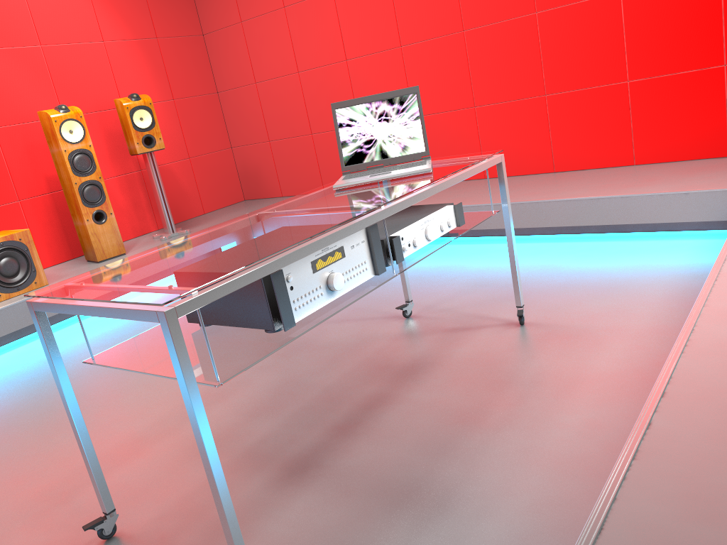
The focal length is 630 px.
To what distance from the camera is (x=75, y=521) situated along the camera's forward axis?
5.85 feet

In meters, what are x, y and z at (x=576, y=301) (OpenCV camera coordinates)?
(0.88, 0.12, 2.61)

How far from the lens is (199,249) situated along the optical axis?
5.31ft

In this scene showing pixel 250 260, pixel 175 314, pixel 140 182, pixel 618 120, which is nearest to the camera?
pixel 175 314

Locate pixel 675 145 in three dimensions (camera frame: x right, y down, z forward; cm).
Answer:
(182, -74, 367)

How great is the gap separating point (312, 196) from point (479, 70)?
2.52m

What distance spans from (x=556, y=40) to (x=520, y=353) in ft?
7.99

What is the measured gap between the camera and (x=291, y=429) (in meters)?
2.05

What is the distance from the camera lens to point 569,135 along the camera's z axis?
401 centimetres

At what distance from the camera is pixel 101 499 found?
5.40 feet

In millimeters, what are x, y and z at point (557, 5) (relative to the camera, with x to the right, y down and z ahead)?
(1169, -1609, 3791)

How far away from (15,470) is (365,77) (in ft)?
11.7

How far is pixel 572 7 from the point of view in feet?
12.3

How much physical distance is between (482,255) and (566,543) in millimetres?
2312

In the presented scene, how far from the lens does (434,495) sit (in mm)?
1578

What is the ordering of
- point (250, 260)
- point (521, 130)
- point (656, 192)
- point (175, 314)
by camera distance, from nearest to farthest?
1. point (175, 314)
2. point (250, 260)
3. point (656, 192)
4. point (521, 130)

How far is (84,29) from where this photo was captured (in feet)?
15.4

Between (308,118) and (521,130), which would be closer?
(521,130)

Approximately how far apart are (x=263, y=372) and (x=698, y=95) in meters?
2.85

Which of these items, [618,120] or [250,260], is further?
[618,120]

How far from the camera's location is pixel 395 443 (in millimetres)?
1844

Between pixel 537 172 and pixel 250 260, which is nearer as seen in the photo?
pixel 250 260

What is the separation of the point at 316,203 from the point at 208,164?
392 cm
